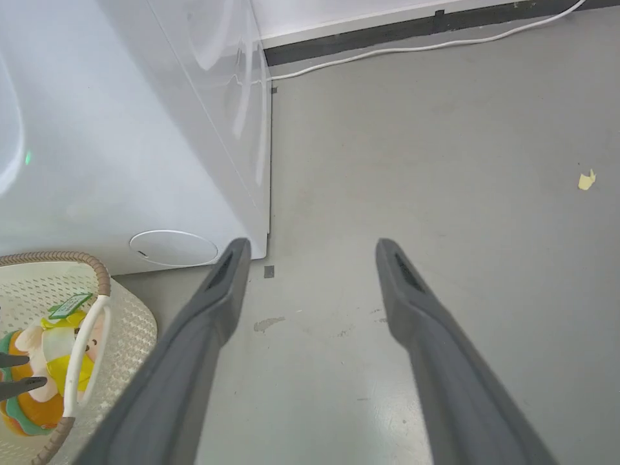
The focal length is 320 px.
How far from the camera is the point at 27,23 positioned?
0.571 feet

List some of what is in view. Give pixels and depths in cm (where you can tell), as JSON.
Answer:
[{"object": "white cable", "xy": [409, 49]}, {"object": "yellow scrap", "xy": [586, 181], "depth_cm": 48.1}]

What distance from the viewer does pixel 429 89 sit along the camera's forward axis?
63.1cm

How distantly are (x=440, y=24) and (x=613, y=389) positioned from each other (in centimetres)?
71.9

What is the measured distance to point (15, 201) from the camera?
31.7 cm

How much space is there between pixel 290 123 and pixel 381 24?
0.297m

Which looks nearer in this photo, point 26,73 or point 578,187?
point 26,73

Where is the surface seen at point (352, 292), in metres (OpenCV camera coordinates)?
(0.061, 0.087, 0.460)

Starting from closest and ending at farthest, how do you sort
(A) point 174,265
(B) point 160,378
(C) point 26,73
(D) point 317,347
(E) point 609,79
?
(B) point 160,378, (C) point 26,73, (D) point 317,347, (A) point 174,265, (E) point 609,79

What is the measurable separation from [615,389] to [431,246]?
0.263 metres

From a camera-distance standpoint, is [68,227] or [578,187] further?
[578,187]

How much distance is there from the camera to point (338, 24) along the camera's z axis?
0.679 m

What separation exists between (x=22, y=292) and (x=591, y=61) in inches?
42.49

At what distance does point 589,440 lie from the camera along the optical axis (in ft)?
1.090

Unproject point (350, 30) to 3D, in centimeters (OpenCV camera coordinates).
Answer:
(8.8, -44.7, 69.0)

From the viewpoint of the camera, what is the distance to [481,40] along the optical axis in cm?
66.4

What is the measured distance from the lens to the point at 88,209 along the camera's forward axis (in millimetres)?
336

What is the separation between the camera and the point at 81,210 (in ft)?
1.106
